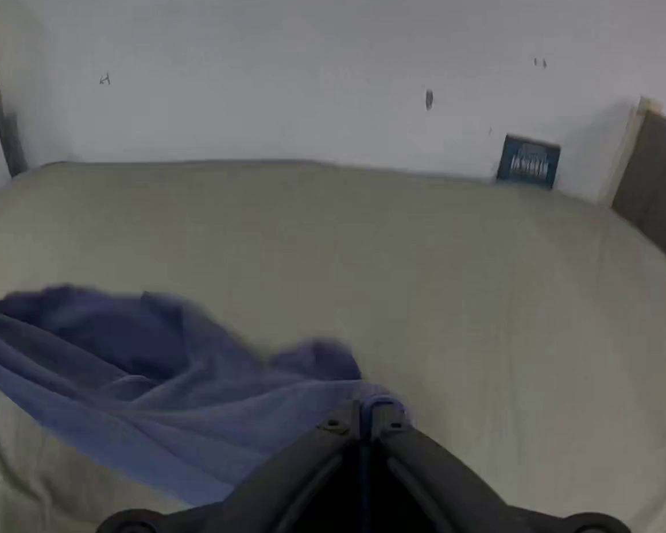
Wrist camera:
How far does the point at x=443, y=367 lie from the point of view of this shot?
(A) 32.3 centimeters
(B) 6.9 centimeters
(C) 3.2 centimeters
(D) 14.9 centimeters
A
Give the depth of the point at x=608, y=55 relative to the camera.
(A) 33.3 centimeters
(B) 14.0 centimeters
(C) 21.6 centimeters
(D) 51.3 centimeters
D
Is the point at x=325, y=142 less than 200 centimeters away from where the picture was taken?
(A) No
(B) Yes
B
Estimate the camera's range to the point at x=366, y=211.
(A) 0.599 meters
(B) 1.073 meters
A
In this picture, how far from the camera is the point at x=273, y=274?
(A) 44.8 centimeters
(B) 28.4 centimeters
A
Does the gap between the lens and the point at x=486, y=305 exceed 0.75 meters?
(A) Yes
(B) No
B
